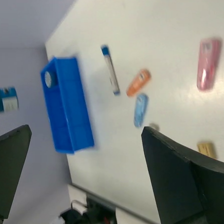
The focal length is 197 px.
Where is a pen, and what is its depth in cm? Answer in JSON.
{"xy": [110, 69], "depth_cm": 54.8}
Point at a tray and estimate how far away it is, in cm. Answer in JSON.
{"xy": [66, 104], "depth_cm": 66.8}
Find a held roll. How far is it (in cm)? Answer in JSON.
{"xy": [5, 98], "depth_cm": 49.1}
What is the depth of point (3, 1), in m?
0.607
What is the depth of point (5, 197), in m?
0.110
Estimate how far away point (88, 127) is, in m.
0.699
